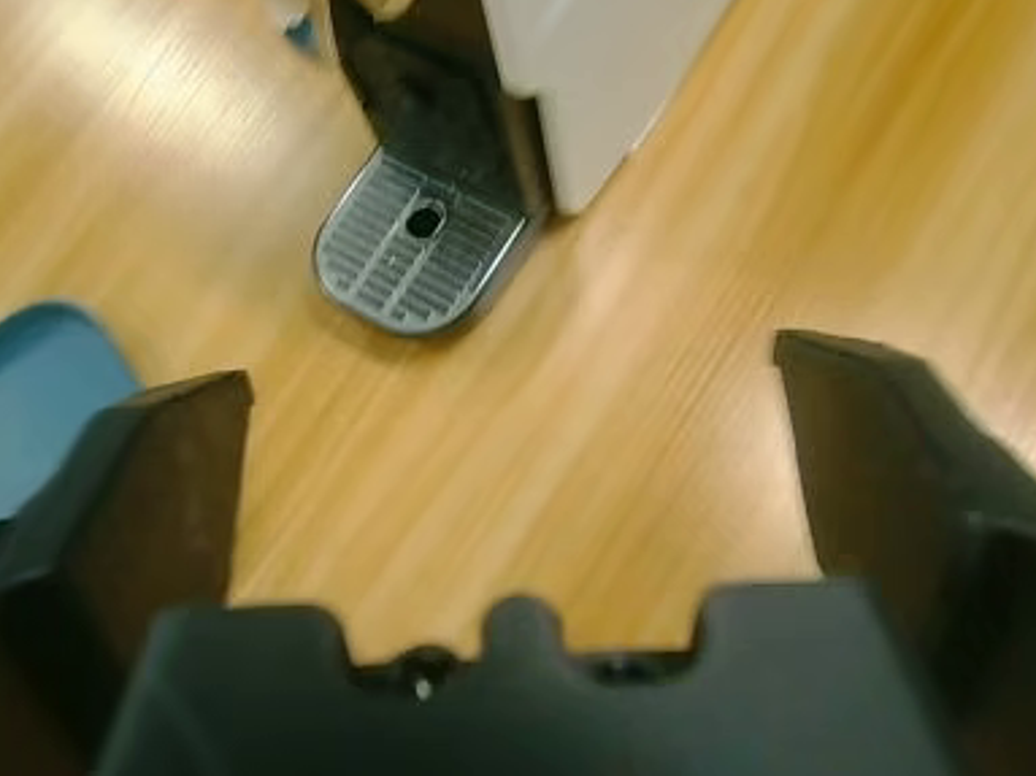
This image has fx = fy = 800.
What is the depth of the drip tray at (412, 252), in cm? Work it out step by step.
Real size ≈ 7.4 cm
Edges: (378, 326), (450, 183)
Apparent size = sqrt((450 - 378)^2 + (326 - 183)^2) = 160 px
Depth = focal length * real size / apparent size = 800 * 7.4 / 160 = 37.0 cm
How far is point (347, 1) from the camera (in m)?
0.24
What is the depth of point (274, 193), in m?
0.41
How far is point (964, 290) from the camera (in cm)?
34.1
